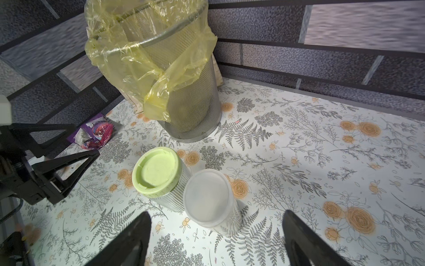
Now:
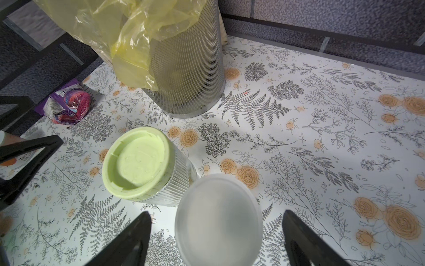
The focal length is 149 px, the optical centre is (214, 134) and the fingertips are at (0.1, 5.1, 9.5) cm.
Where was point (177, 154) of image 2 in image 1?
[183, 167]
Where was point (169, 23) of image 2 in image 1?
[181, 82]
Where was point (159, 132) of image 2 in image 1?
[171, 150]
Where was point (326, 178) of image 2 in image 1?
[301, 187]
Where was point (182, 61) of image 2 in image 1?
[188, 100]
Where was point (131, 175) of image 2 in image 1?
[151, 180]
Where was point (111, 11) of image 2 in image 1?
[147, 77]
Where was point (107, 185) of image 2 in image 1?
[135, 186]
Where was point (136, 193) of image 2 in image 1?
[155, 190]
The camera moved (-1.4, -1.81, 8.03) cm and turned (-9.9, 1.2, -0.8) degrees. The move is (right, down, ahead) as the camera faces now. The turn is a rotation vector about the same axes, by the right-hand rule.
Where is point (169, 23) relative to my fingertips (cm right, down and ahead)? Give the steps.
In image 1: (181, 82)
Lens distortion: small
With the camera's turn undone = (181, 82) rotated by (9.9, -1.2, 0.8) degrees = (176, 50)
Disparity in y = 50 - 23 = 27 px
Pixels from centre = 50 - 134 = -84 px
Depth = (focal length * move down - pixels from centre * move ahead) / disparity = (149 * (-1.81) - (-84) * 8.03) / 27 = (-269.69 - (-674.52)) / 27 = 404.83 / 27 = 15.0 cm
Right of the camera ~ -4.5 cm
Down from the camera ~ -10.4 cm
From the fingertips = (right, down, depth) - fingertips = (-4.5, -10.4, 15.0) - (0.1, 5.1, 9.5) = (-4.6, -15.5, 5.5) cm
Would closing now pinch that exact spot? no
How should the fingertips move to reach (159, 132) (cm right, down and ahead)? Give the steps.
In image 1: (171, 150)
Lens distortion: small
With the camera's turn undone = (171, 150) rotated by (9.9, -1.2, 0.8) degrees = (168, 124)
Disparity in x = 168 - 159 = 9 px, too small to triangulate
Depth ~ 18.2 cm
Right of the camera ~ -6.8 cm
Down from the camera ~ -0.1 cm
From the fingertips = (right, down, depth) - fingertips = (-6.8, -0.1, 18.2) - (0.1, 5.1, 9.5) = (-6.9, -5.2, 8.7) cm
Would closing now pinch that exact spot? no
